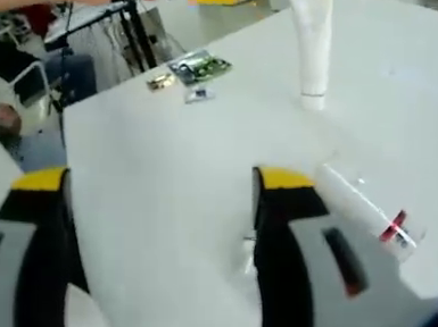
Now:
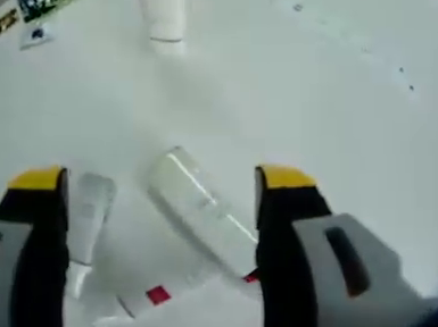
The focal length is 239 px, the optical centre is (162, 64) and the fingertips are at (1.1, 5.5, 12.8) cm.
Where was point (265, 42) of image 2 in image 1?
[378, 95]
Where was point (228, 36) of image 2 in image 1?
[351, 94]
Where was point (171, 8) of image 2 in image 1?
[322, 71]
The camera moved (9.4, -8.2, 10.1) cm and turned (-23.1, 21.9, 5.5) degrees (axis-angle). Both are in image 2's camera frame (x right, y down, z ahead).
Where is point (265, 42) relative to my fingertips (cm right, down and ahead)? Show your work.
Same point in image 1: (378, 95)
Lens distortion: too large to triangulate
Depth ≈ 27.9 cm
Right of the camera ≈ 13.0 cm
Down from the camera ≈ -2.7 cm
Offset = (right, down, depth) − fingertips = (13.0, -2.7, 27.9) − (1.1, 5.5, 12.8) = (11.9, -8.2, 15.1) cm
Between the fingers? no
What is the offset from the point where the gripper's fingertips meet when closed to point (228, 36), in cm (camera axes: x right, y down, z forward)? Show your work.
Same point in image 1: (351, 94)
Lens distortion: too large to triangulate
Depth ≈ 29.2 cm
Right of the camera ≈ 8.3 cm
Down from the camera ≈ -3.5 cm
Offset = (right, down, depth) − fingertips = (8.3, -3.5, 29.2) − (1.1, 5.5, 12.8) = (7.2, -9.0, 16.4) cm
Between the fingers? no
